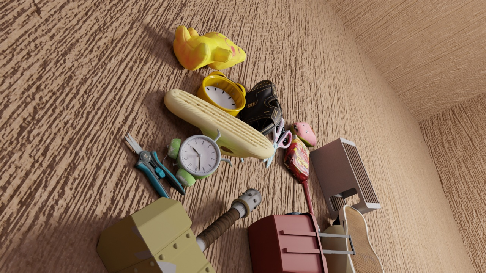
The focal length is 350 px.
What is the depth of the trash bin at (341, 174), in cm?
110.7
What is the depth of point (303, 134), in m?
1.081
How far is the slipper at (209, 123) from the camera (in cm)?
73.8
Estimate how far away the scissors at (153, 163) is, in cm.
61.1
